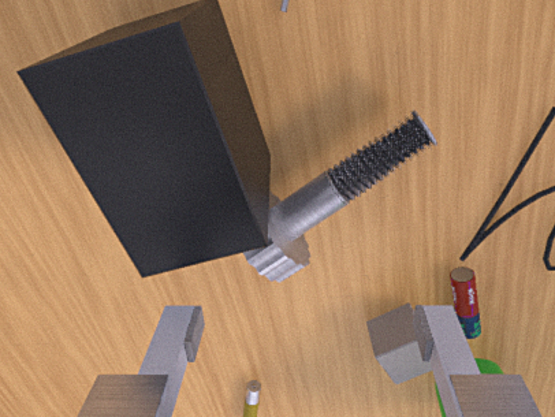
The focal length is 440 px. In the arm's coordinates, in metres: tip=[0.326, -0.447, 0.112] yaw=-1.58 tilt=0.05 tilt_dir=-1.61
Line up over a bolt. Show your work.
Bolt: pixel (332, 197)
Where the gripper would land: (300, 222)
Error right in the image ≈ 0.015 m
Error up in the image ≈ 0.012 m
Image right, in the arm's axes = (cos(yaw), sin(yaw)) = (cos(-1.58), sin(-1.58)) = (-0.009, -1.000)
Image up, in the arm's axes = (-sin(yaw), cos(yaw)) = (1.000, -0.009)
Move = error right · image right + error up · image up = 0.015 · (-0.009, -1.000) + 0.012 · (1.000, -0.009) = (0.012, -0.015) m
Goal = tip + move = (0.326, -0.447) + (0.012, -0.015) = (0.338, -0.462) m
Length of the move = √(0.012² + (-0.015)²) = 0.019 m
Lined up before moving (within 0.02 m)? 0.019 < 0.02, so yes
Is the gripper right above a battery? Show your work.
Battery: pixel (466, 301)
Where the gripper would land: (300, 222)
Error right in the image ≈ 0.101 m
Error up in the image ≈ -0.073 m
Image right, in the arm's axes = (cos(yaw), sin(yaw)) = (cos(-1.58), sin(-1.58)) = (-0.009, -1.000)
Image up, in the arm's axes = (-sin(yaw), cos(yaw)) = (1.000, -0.009)
Move = error right · image right + error up · image up = 0.101 · (-0.009, -1.000) + (-0.073) · (1.000, -0.009) = (-0.074, -0.100) m
Goal = tip + move = (0.326, -0.447) + (-0.074, -0.100) = (0.252, -0.547) m
Length of the move = √((-0.074)² + (-0.100)²) = 0.124 m
Lined up (within 0.02 m)? 0.124 ≥ 0.02, so no
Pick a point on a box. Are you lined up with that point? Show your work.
Box: pixel (163, 136)
Where the gripper would land: (300, 222)
Error right in the image ≈ -0.043 m
Error up in the image ≈ 0.062 m
Image right, in the arm's axes = (cos(yaw), sin(yaw)) = (cos(-1.58), sin(-1.58)) = (-0.009, -1.000)
Image up, in the arm's axes = (-sin(yaw), cos(yaw)) = (1.000, -0.009)
Move = error right · image right + error up · image up = -0.043 · (-0.009, -1.000) + 0.062 · (1.000, -0.009) = (0.062, 0.042) m
Goal = tip + move = (0.326, -0.447) + (0.062, 0.042) = (0.388, -0.405) m
Length of the move = √(0.062² + 0.042²) = 0.075 m
Lined up (within 0.02 m)? 0.075 ≥ 0.02, so no
